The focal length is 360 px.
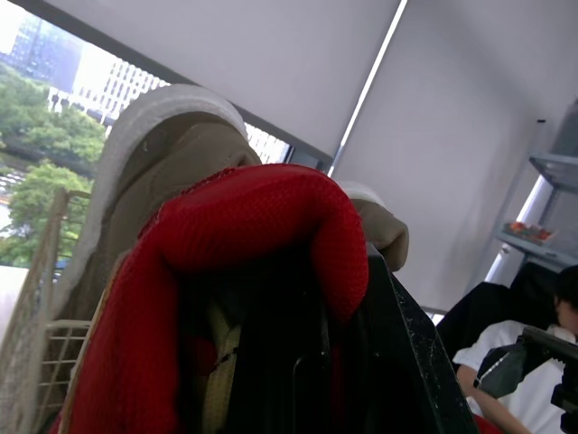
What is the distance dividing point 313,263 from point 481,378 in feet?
0.630

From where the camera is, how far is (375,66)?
3.930 ft

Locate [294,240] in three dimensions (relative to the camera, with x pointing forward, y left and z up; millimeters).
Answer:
(64, -1, -4)

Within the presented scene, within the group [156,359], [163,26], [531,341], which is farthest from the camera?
[163,26]

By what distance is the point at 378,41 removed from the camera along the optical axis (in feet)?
3.866

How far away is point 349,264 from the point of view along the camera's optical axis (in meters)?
0.062

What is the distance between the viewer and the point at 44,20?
2.658ft

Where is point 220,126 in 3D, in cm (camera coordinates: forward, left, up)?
(17.8, 3.5, 4.6)

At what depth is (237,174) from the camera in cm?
6.6

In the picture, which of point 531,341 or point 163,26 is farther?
point 163,26

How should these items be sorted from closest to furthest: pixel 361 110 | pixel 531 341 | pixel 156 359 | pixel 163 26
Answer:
pixel 156 359
pixel 531 341
pixel 163 26
pixel 361 110

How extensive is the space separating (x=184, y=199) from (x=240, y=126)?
0.158 metres

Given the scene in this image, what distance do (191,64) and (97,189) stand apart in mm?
850

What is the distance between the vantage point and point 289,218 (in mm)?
61

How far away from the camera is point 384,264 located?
0.235 feet

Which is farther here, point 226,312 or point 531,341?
point 531,341

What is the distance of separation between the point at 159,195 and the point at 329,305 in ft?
0.358

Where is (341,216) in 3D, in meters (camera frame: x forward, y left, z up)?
(0.062, -0.009, 0.000)

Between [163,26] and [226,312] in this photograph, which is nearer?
[226,312]

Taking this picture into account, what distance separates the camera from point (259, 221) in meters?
0.060

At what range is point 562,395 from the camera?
22.3 centimetres

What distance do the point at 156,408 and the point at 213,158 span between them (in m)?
0.116

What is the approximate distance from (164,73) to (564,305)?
127.9cm
